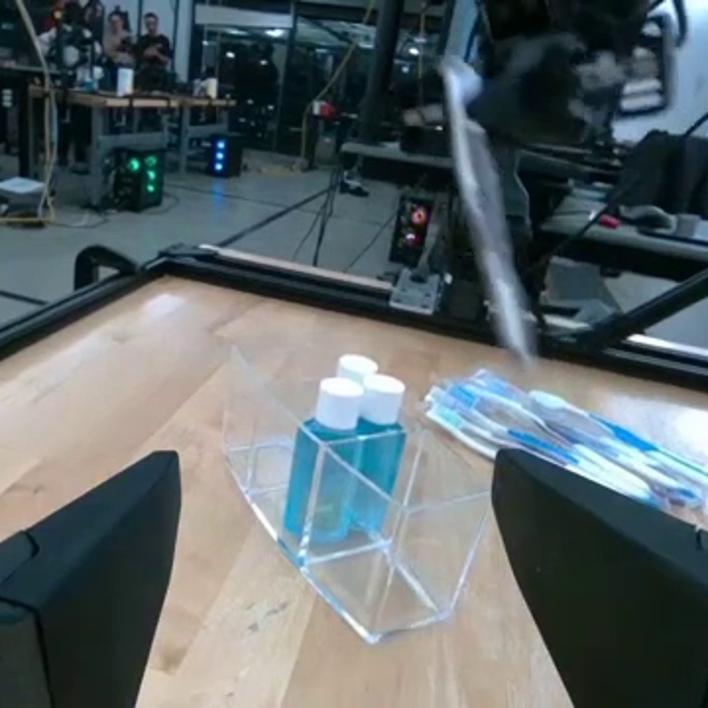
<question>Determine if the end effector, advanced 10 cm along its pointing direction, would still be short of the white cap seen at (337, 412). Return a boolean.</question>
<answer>True</answer>
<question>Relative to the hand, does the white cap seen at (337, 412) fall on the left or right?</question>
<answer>right</answer>
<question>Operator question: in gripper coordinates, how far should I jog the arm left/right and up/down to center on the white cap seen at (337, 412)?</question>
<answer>Right 2.1 cm, down 8.1 cm</answer>
